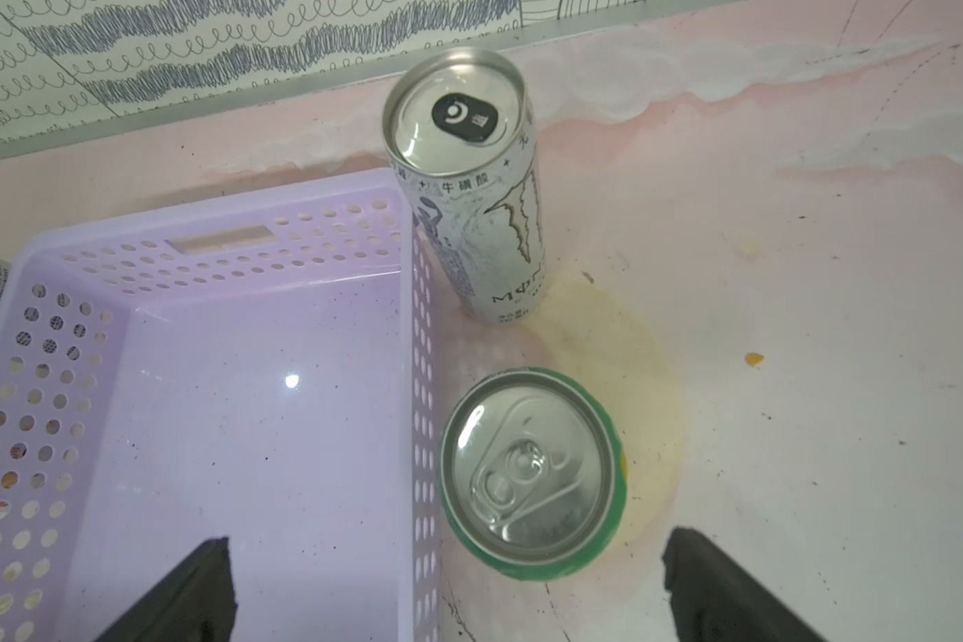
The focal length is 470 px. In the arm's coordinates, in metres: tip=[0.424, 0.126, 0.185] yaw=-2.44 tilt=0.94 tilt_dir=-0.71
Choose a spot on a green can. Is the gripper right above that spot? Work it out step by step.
Green can: at (531, 471)
Spot straight below the gripper: (485, 555)
Offset right in the image ≈ 0.016 m
Offset up in the image ≈ 0.022 m
Image right, in the arm's axes = (cos(yaw), sin(yaw)) = (cos(-2.44), sin(-2.44)) = (-0.764, -0.645)
Image up, in the arm's axes = (-sin(yaw), cos(yaw)) = (0.645, -0.764)
Move = offset right × image right + offset up × image up = 0.016 × (-0.764, -0.645) + 0.022 × (0.645, -0.764) = (0.002, -0.027) m
Goal = tip + move = (0.424, 0.126) + (0.002, -0.027) = (0.426, 0.099) m
Length of the move = √(0.002² + (-0.027)²) = 0.027 m
Lined up (within 0.02 m)? 0.027 ≥ 0.02, so no
